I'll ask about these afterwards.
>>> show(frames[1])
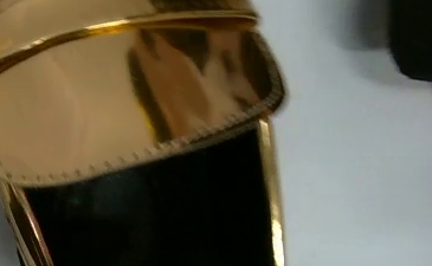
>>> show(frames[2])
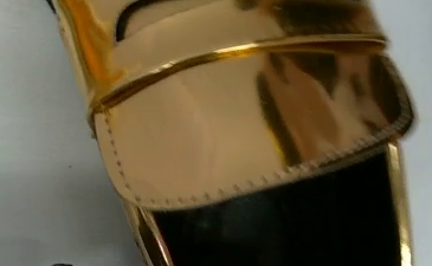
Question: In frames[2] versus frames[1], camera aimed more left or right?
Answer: Left

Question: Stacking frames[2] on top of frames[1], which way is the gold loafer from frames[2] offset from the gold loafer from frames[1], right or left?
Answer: Right

